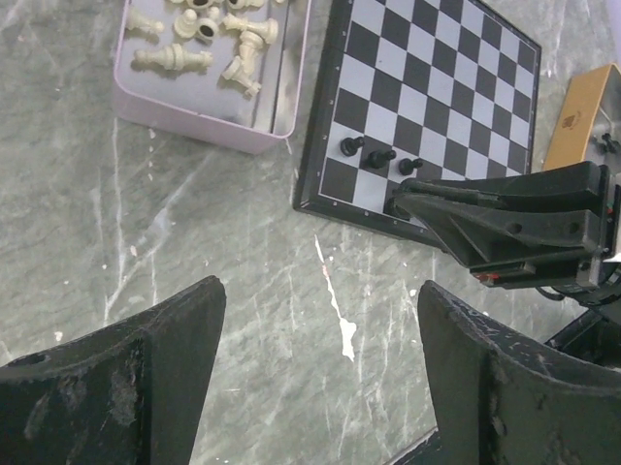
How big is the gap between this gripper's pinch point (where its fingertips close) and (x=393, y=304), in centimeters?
25.4

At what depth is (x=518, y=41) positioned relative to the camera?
1.557 feet

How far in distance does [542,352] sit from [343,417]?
0.307 m

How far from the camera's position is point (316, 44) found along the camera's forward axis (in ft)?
1.196

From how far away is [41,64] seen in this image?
27.1 centimetres

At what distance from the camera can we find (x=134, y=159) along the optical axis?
0.960ft

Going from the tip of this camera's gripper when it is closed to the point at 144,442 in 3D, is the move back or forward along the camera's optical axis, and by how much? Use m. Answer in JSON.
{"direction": "back", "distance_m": 0.059}

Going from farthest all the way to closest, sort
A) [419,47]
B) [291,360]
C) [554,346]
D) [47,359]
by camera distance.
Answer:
[554,346], [419,47], [291,360], [47,359]

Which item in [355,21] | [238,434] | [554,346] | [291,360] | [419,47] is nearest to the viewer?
[238,434]

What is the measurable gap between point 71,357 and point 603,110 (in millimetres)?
709

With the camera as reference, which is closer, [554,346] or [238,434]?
[238,434]

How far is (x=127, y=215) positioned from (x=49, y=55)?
4.33 inches

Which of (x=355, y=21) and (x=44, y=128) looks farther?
(x=355, y=21)

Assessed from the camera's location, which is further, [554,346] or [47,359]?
[554,346]

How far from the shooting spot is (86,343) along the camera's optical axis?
89 mm

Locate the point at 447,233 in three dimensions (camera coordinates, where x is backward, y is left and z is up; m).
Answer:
(-0.299, -0.100, -0.001)

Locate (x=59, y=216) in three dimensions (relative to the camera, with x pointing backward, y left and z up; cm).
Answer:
(-27.1, 15.7, 1.0)

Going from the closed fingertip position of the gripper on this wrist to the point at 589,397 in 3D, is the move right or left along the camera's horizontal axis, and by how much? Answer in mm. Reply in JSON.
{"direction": "right", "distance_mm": 29}

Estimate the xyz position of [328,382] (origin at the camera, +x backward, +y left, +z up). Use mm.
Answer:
(-351, -16, -126)

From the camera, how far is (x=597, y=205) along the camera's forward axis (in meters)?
0.235

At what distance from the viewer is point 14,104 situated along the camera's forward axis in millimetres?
263

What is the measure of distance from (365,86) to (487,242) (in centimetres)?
17.6

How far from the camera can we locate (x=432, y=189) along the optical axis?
287mm

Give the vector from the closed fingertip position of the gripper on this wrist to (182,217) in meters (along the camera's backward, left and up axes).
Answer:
(-0.156, 0.094, 0.029)

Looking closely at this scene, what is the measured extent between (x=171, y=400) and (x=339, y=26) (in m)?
0.340

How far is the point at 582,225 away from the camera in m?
0.223

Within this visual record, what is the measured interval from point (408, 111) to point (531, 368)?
1.151 ft
